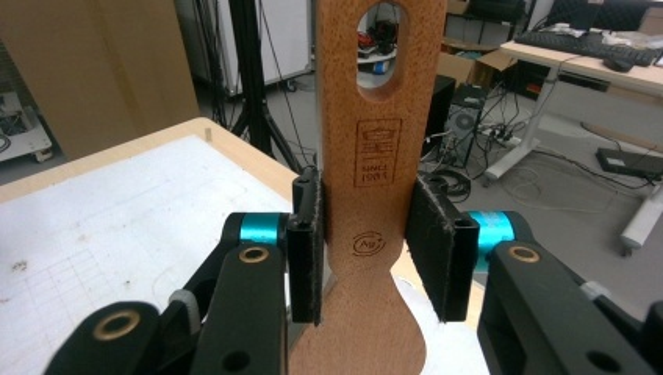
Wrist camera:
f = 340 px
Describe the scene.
A black gripper with shiny blue parts holds a brown wooden utensil upright over a table covered with a white sheet. Behind it is a cluttered room with cardboard, loose cables on a grey floor and a desk with a keyboard on the right.
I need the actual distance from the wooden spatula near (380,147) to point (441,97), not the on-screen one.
1.72 m.
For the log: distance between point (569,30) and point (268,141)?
1.41 m.
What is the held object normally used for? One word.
Cooking
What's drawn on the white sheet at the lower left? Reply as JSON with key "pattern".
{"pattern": "grid lines"}
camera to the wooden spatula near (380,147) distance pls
0.09 m.
